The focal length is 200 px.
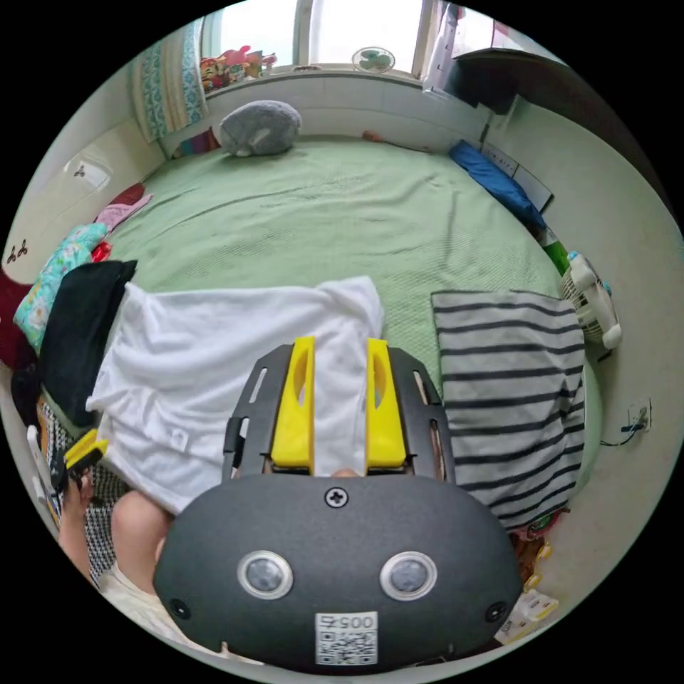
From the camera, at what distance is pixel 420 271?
32.0cm

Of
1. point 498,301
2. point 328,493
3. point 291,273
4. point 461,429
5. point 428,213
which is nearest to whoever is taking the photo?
point 328,493

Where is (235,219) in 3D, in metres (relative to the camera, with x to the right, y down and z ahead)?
(-0.267, -0.306, 0.387)

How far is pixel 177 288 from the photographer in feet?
1.00

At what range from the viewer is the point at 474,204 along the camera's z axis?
1.593 ft

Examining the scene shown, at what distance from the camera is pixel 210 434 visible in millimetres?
213

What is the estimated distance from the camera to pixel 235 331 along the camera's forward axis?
0.26 metres

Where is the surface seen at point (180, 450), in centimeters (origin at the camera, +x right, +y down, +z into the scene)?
(-23.2, 15.0, 19.9)

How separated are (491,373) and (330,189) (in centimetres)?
57.8

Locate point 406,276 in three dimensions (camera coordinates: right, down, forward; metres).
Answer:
(0.104, -0.113, 0.313)

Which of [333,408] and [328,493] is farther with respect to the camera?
[333,408]

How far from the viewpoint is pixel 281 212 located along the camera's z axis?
0.39 m

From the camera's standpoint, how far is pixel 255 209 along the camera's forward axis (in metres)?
0.41

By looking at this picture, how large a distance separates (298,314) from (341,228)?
8.98 inches

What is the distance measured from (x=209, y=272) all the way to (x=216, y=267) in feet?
0.06

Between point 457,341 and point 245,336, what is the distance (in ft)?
0.97

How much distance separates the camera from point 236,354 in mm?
253

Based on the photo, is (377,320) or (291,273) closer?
(377,320)

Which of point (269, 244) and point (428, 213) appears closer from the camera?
point (269, 244)

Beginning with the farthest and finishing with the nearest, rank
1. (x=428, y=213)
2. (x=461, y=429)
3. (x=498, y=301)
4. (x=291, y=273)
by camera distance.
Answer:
(x=428, y=213)
(x=291, y=273)
(x=498, y=301)
(x=461, y=429)

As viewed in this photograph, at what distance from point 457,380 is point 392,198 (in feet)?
1.59

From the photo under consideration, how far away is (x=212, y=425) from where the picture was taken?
219mm
